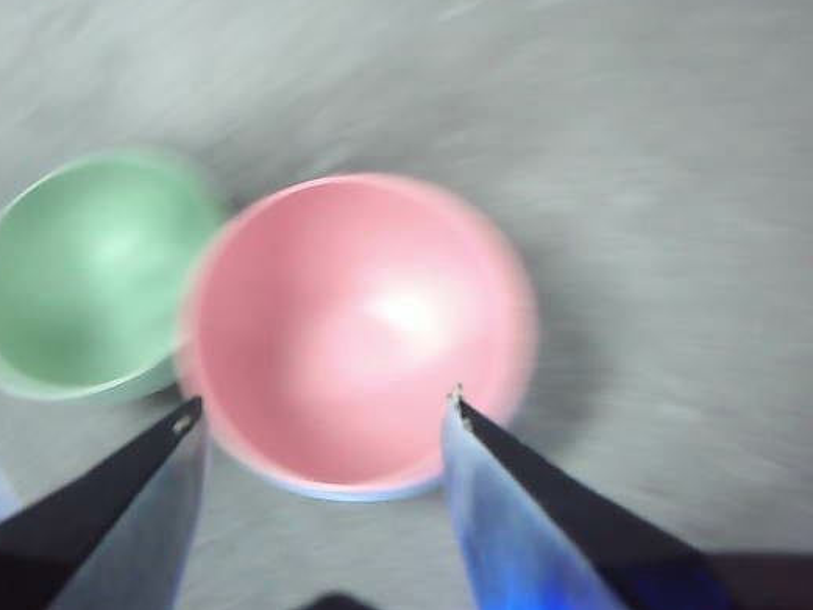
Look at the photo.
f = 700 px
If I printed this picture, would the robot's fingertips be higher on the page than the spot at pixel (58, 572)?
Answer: yes
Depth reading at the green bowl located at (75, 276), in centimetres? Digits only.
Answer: 44.3
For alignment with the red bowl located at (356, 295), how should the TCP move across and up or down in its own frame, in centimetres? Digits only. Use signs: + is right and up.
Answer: (+1.8, -8.1)
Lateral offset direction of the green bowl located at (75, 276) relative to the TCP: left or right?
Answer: left
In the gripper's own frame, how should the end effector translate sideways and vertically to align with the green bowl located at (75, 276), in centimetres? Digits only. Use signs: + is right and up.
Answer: (-15.7, -8.7)
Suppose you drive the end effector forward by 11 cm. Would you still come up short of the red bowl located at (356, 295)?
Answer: yes
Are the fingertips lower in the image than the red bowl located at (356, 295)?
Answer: yes
